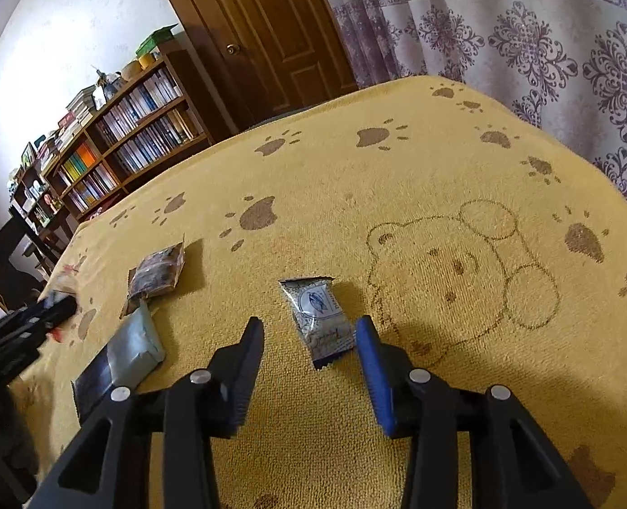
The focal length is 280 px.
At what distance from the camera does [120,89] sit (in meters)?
1.089

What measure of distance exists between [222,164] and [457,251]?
321mm

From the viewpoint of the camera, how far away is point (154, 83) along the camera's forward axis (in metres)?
1.142

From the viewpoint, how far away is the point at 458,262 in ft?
0.458

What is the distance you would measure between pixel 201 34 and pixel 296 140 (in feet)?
4.768

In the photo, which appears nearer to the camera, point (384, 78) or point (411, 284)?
point (411, 284)

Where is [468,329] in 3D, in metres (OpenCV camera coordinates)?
(0.074, 0.036, 0.114)

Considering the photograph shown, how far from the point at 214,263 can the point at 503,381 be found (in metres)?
0.211

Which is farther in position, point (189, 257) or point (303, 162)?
point (303, 162)

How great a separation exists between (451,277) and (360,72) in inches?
49.73

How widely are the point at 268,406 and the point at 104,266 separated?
0.321m

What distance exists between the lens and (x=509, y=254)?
129 millimetres

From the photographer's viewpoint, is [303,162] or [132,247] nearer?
[303,162]

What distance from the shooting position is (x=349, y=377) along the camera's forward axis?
0.122 metres

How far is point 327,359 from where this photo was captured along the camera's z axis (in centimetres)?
12.0

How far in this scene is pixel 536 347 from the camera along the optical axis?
9.3cm

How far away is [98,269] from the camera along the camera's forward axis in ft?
0.985

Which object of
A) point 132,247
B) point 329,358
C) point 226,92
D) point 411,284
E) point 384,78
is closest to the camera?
point 329,358

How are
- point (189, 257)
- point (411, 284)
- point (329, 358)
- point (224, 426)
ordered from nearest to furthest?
1. point (224, 426)
2. point (329, 358)
3. point (411, 284)
4. point (189, 257)

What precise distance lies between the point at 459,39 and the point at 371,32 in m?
0.735

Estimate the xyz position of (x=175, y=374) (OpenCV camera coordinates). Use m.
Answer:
(-0.091, 0.079, 0.154)

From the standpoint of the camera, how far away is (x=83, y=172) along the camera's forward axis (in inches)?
59.76

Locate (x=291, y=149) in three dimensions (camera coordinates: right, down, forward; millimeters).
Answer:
(-25, -121, 304)
